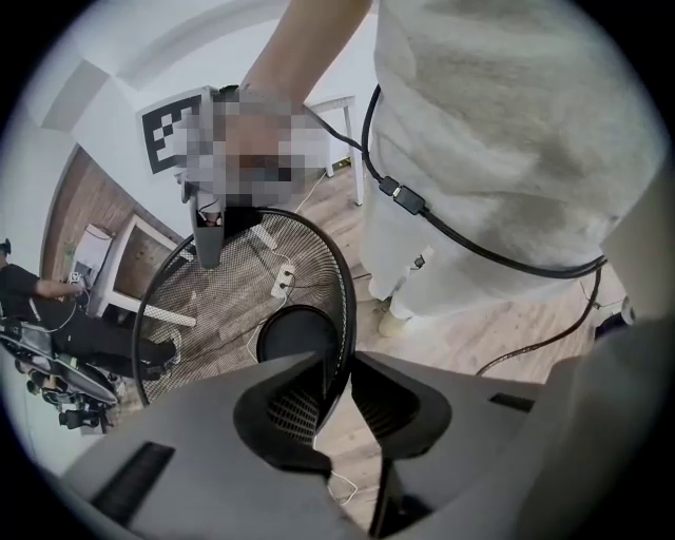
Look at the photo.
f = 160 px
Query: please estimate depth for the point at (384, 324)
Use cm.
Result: 79.5 centimetres.
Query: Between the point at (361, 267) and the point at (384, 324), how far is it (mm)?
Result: 366 millimetres.
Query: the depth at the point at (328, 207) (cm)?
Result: 122.6 centimetres.
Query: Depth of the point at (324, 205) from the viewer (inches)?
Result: 49.0 inches.
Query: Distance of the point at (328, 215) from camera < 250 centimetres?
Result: Yes.
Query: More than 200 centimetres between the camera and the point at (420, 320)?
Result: No.
